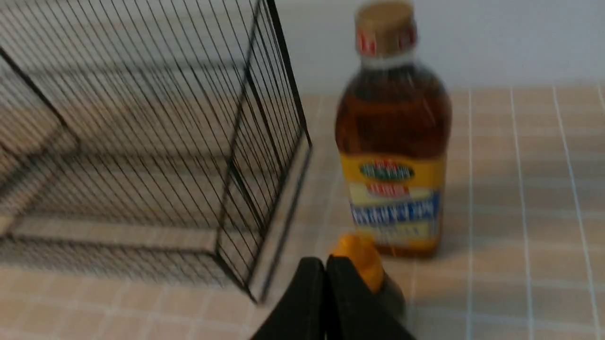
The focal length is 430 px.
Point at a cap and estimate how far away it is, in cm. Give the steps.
Pixel: (385, 22)
Edges: (356, 29), (415, 27)
Size in the image = √((415 − 356)² + (29 − 27)²) = 59 px
Physical size ≈ 3.3 cm
Distance from the camera = focal length × physical size ÷ size in the image = 430 × 3.3 ÷ 59 = 24.1 cm
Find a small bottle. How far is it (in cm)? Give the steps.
Pixel: (393, 118)
Edges: (335, 123), (449, 132)
Size in the image = √((449 − 335)² + (132 − 123)²) = 114 px
Physical size ≈ 7.5 cm
Distance from the camera = focal length × physical size ÷ size in the image = 430 × 7.5 ÷ 114 = 28.3 cm
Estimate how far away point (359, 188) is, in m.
0.329
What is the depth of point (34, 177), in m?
0.621
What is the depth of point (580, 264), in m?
0.379
